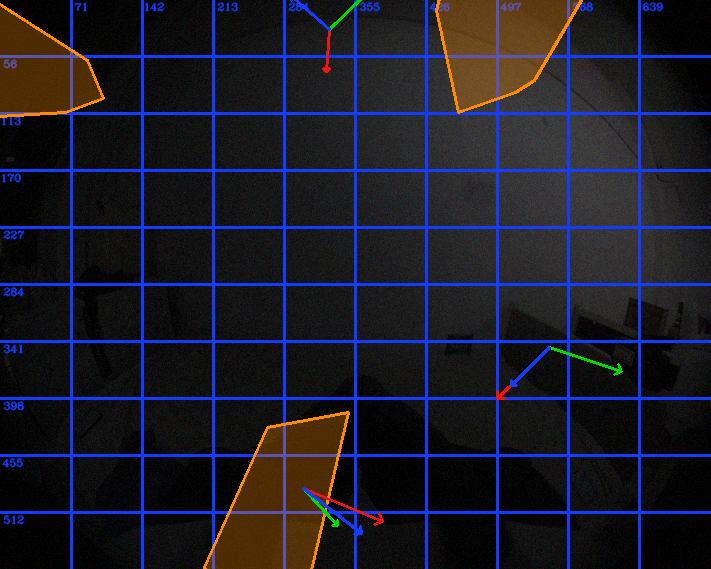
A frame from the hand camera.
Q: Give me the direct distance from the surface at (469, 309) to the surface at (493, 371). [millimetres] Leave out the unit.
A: 387
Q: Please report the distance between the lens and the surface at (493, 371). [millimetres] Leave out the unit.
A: 845
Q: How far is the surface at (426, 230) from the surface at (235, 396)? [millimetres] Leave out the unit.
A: 1129
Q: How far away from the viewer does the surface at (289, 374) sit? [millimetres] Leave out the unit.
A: 795
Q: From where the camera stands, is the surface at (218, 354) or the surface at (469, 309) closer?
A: surface at (218, 354)
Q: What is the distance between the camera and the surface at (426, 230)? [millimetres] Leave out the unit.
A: 1039
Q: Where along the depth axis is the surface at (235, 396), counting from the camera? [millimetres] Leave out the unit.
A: 597
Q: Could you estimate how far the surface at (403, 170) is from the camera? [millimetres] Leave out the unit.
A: 985
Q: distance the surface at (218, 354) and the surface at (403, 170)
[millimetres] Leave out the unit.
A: 1306
